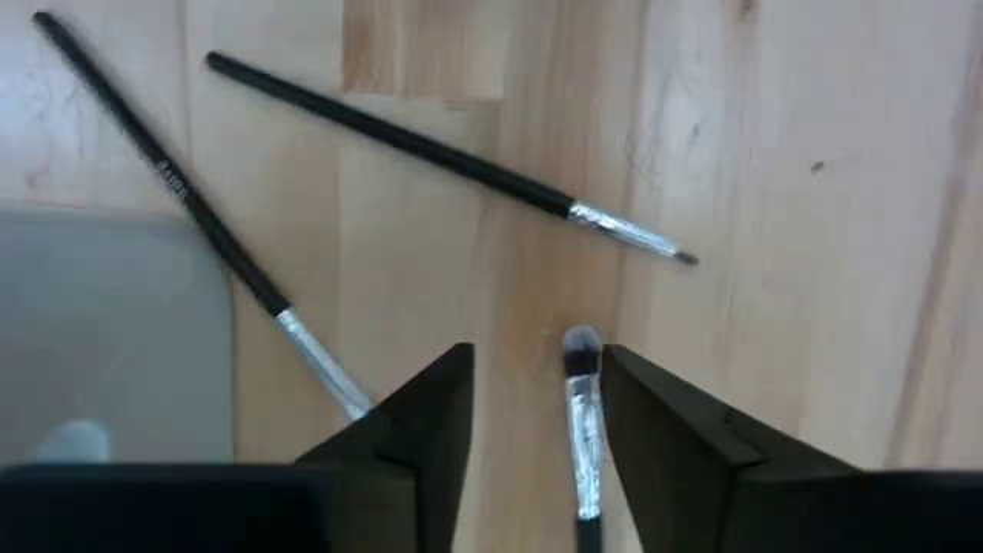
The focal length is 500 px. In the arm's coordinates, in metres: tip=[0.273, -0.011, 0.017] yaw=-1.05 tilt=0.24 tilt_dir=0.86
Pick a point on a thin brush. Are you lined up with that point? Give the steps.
Thin brush: pixel (581, 415)
Going straight down, the gripper lands at: (539, 332)
Offset right in the picture ≈ 0.012 m
Offset up in the picture ≈ -0.024 m
Picture right, in the arm's axes = (cos(yaw), sin(yaw)) = (cos(-1.05), sin(-1.05)) = (0.498, -0.867)
Picture up, in the arm's axes = (-sin(yaw), cos(yaw)) = (0.867, 0.498)
Move = offset right × picture right + offset up × picture up = 0.012 × (0.498, -0.867) + (-0.024) × (0.867, 0.498) = (-0.015, -0.022) m
Target = tip + move = (0.273, -0.011) + (-0.015, -0.022) = (0.258, -0.033) m
Distance to move = √((-0.015)² + (-0.022)²) = 0.027 m
Lined up (within 0.02 m)? 0.027 ≥ 0.02, so no
